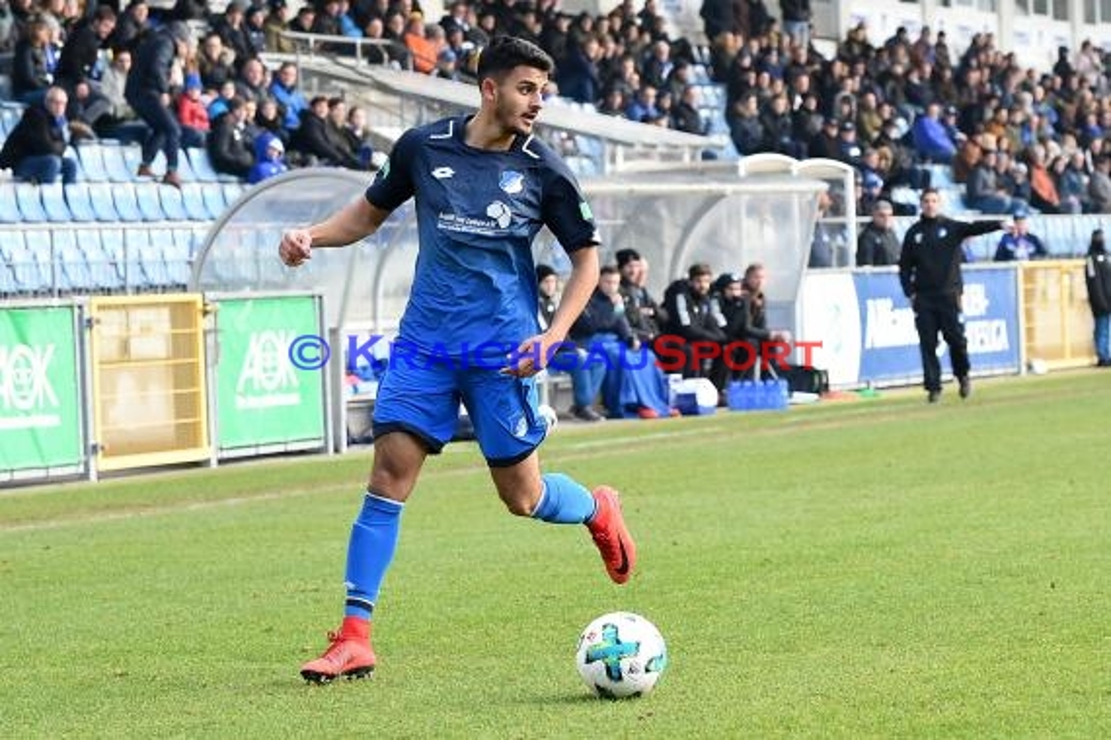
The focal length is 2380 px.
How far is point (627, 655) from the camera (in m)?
7.36
